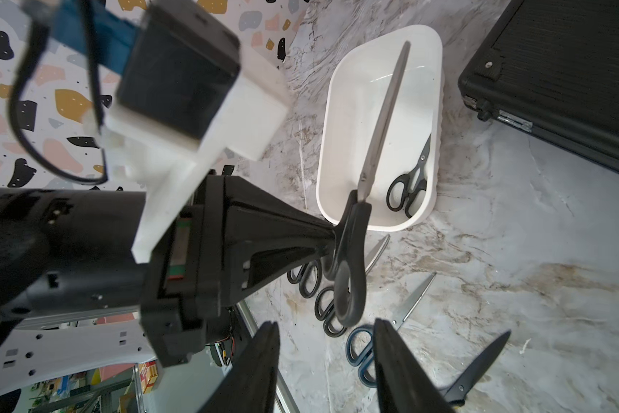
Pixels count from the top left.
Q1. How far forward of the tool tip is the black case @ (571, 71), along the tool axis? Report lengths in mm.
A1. 170mm

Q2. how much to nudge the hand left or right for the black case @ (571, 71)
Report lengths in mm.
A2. right by 209mm

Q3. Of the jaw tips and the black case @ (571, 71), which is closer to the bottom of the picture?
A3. the jaw tips

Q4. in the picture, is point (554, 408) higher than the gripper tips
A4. no

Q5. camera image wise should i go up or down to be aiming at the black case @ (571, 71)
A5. up

